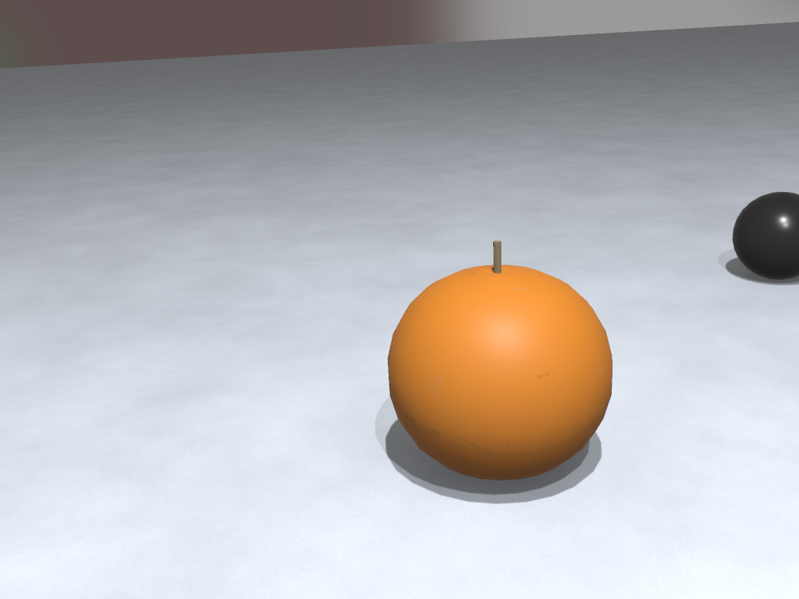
Q1. How far off is the ball at (769, 235) from whoever took this picture? Reply in plain English.
A1. 0.437 m.

Q2. How far off is the point at (424, 151) from whoever took this picture? Reply in plain English.
A2. 0.949 m.

Q3. How far off is the point at (423, 53) from whoever took this picture? Reply in plain English.
A3. 3.349 m.

Q4. How far off is the point at (185, 273) from whoever took this picture? Reply in plain English.
A4. 0.527 m.

Q5. How far off is the point at (197, 95) from whoever took this picture? Reply in plain English.
A5. 1.868 m.

Q6. How far off is the point at (143, 62) from whoever took this picture? Reply in plain English.
A6. 3.797 m.

Q7. depth from camera for the point at (452, 441)
Reply in plain English.
A7. About 0.252 m.

